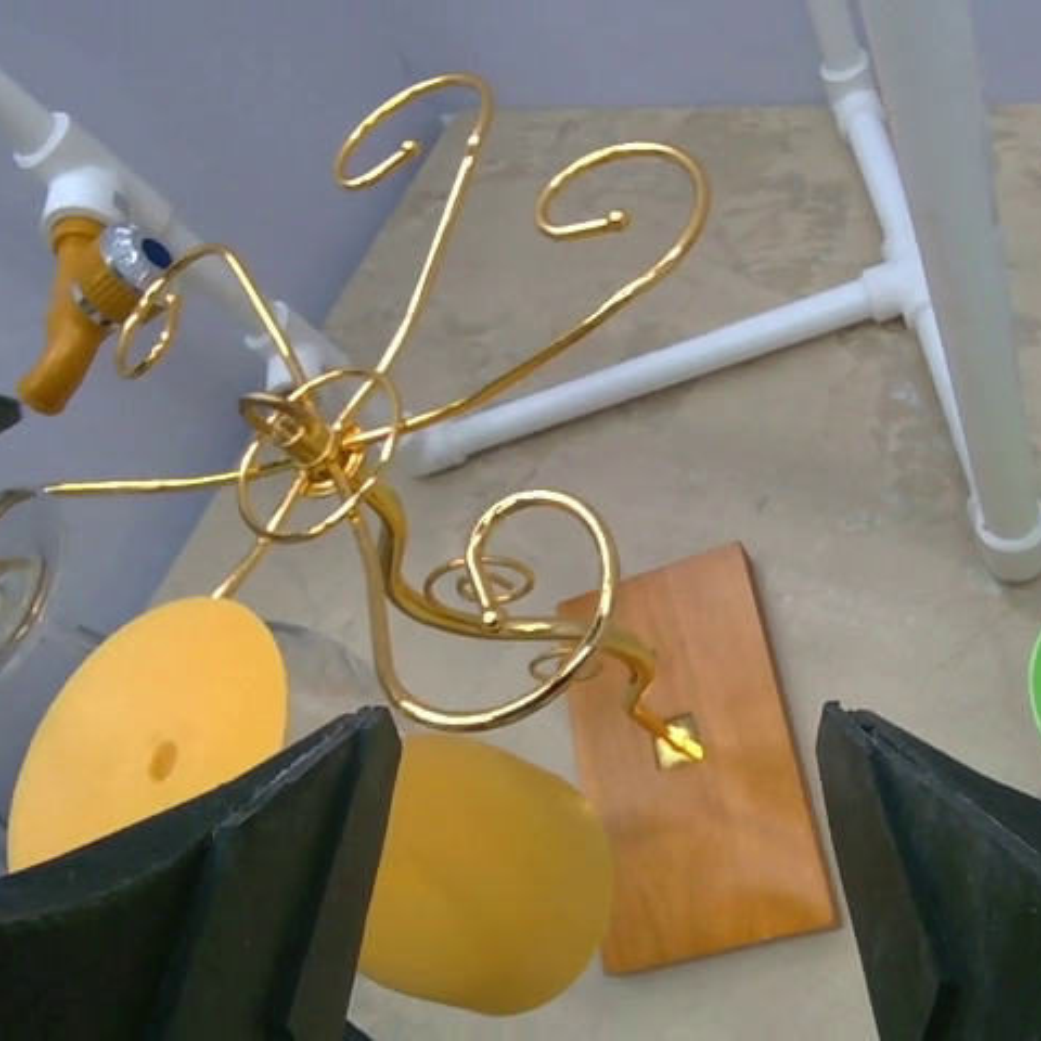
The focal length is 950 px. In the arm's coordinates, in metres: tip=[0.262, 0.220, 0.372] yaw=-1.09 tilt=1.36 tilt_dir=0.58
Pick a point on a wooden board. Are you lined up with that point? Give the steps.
Wooden board: pixel (708, 823)
Where the gripper would land if lowered straight down: (940, 945)
Gap right in the image ≈ -0.102 m
Gap up in the image ≈ 0.061 m
Image right, in the arm's axes = (cos(yaw), sin(yaw)) = (cos(-1.09), sin(-1.09)) = (0.462, -0.887)
Image up, in the arm's axes = (-sin(yaw), cos(yaw)) = (0.887, 0.462)
Move = gap right · image right + gap up · image up = -0.102 · (0.462, -0.887) + 0.061 · (0.887, 0.462) = (0.007, 0.119) m
New position = tip + move = (0.262, 0.220) + (0.007, 0.119) = (0.269, 0.339) m
Length of the move = √(0.007² + 0.119²) = 0.119 m
Lined up (within 0.02 m)? 0.119 ≥ 0.02, so no
